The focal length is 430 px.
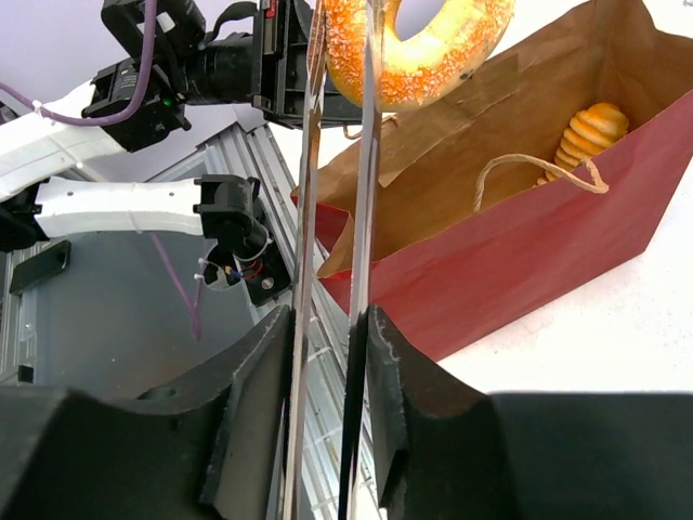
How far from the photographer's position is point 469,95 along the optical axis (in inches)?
14.36

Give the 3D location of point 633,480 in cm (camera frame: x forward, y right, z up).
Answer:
(3.0, 2.1, -1.5)

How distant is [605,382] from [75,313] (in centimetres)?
84.7

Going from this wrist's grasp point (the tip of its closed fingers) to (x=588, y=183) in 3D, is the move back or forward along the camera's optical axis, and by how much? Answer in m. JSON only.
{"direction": "forward", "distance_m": 0.135}

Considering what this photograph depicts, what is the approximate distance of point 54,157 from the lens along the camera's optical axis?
44.0 centimetres

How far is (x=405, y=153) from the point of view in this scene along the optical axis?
1.212 feet

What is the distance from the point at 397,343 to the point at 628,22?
1.195 feet

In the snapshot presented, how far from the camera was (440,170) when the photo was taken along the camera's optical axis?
41.1cm

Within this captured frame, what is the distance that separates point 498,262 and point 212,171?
0.620m

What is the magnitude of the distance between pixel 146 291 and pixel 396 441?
0.757m

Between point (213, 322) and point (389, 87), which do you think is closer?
point (389, 87)

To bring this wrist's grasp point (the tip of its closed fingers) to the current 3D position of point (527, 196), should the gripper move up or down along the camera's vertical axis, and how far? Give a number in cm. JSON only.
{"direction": "up", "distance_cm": 6.4}

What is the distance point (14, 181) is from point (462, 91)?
1.553ft

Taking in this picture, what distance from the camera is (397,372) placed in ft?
0.286

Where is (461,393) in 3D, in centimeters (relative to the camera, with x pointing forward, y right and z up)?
(7.5, 2.0, -2.3)

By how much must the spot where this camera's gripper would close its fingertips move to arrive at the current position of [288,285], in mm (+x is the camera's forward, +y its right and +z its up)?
(479, -80, -12)

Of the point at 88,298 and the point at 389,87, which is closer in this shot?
the point at 389,87

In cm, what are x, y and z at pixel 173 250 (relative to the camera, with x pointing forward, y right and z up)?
(76.0, -31.1, 2.8)

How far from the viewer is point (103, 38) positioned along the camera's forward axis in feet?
2.005

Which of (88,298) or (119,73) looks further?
(88,298)

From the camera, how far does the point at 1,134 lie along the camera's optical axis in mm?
432

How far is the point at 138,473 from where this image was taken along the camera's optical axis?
4.9 centimetres

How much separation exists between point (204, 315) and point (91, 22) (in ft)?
1.475

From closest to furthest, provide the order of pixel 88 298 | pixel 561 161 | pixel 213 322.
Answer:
1. pixel 561 161
2. pixel 213 322
3. pixel 88 298

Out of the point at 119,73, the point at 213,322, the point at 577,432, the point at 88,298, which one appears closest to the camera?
the point at 577,432

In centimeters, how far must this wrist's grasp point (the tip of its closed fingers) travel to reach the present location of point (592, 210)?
28.2

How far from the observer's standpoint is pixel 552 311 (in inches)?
19.41
